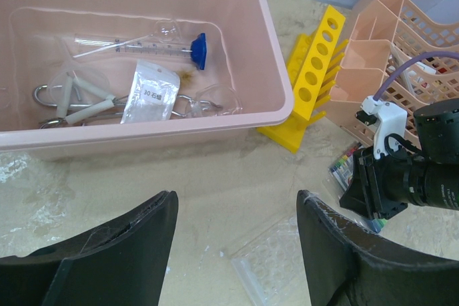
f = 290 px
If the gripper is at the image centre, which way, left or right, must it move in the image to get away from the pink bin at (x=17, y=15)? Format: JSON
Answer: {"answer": "right"}
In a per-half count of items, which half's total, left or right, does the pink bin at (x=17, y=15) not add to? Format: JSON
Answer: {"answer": "right"}
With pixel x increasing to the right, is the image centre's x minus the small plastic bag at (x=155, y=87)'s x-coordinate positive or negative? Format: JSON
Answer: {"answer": "positive"}
